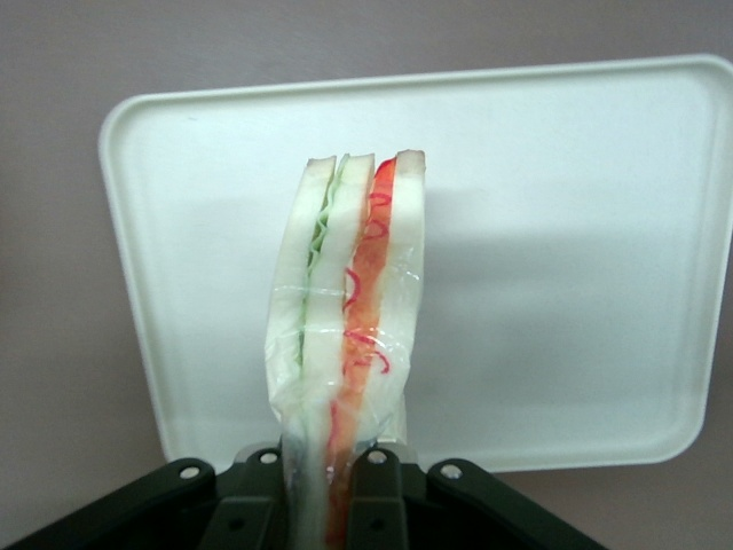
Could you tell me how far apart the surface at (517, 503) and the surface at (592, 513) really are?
approximately 30.8cm
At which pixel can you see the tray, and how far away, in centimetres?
(550, 171), 27.4cm
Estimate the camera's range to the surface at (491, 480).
approximately 10.7cm
